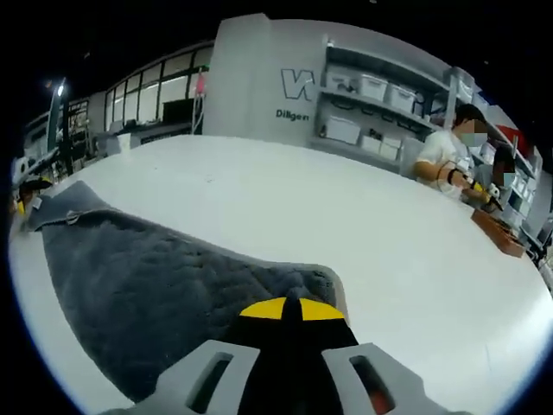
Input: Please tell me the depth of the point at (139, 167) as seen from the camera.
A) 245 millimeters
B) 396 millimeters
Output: B)
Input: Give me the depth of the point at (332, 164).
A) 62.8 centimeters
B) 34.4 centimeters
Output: A)
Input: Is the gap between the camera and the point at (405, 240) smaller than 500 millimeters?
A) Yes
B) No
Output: A)
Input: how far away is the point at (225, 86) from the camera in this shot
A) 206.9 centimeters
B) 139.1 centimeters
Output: A)
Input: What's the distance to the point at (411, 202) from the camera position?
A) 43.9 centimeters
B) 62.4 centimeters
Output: A)
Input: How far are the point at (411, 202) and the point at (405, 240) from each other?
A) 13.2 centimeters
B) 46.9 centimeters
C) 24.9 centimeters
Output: C)
